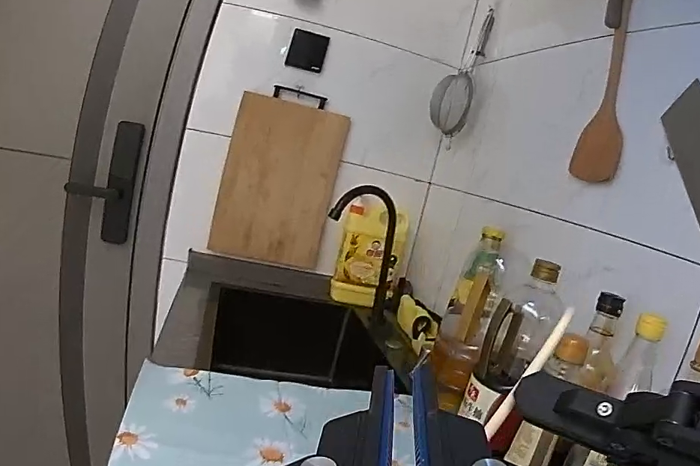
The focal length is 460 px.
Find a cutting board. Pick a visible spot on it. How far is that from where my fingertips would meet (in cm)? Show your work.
Where the fingertips would meet: at (405, 385), depth ≈ 13.1 cm
Cutting board: at (284, 150), depth ≈ 99.4 cm
Ahead = object depth - fingertip depth = 99.4 - 13.1 = 86.3 cm
Right of the fingertips ≈ -27.4 cm
Down from the fingertips ≈ -29.2 cm
Straight-line distance = sqrt(ahead^2 + right^2 + down^2) = sqrt(86.3^2 + (-27.4)^2 + (-29.2)^2) = 95.1 cm
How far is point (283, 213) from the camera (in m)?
1.031
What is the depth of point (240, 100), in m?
0.946
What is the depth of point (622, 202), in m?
0.552
